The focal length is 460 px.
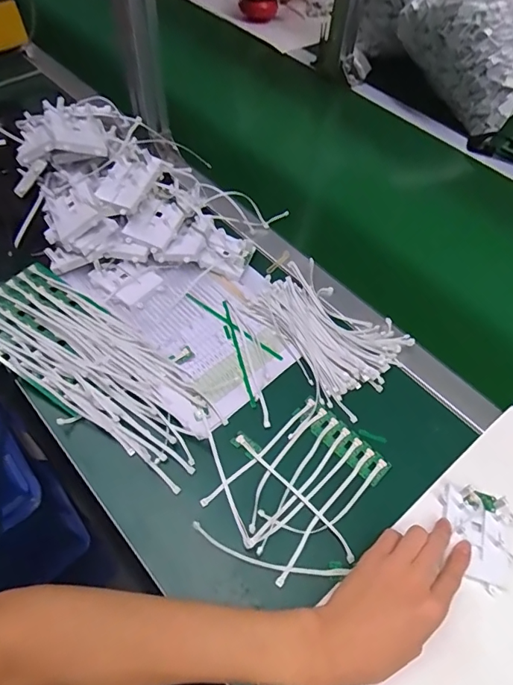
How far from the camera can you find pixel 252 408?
1.652 ft

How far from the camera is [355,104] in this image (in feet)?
3.11

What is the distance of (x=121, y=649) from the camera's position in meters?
0.33

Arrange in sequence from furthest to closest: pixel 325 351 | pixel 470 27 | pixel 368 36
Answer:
pixel 368 36, pixel 470 27, pixel 325 351

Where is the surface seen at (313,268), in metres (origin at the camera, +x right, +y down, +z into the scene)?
(0.077, -0.100, 0.618)

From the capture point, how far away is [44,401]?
1.630 feet

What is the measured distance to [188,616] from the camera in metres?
0.35

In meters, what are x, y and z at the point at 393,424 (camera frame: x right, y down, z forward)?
(0.150, 0.091, 0.505)

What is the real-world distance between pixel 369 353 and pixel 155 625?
34.8 centimetres

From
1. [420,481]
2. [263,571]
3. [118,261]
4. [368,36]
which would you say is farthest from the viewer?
[368,36]

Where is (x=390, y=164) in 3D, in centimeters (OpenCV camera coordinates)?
(31.3, -41.6, 107.4)

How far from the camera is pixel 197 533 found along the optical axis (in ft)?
1.41

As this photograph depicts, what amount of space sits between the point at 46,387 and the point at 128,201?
0.787 feet

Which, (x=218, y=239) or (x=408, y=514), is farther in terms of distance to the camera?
(x=218, y=239)

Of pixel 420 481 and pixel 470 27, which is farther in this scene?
pixel 470 27

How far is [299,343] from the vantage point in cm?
54.2

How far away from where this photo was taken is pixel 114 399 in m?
0.49

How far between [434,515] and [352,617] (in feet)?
0.48

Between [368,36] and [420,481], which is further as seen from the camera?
[368,36]

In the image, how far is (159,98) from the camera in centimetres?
64.4

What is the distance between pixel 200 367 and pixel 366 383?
19.1 cm

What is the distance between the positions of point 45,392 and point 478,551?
0.46 meters

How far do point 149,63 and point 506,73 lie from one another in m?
0.57
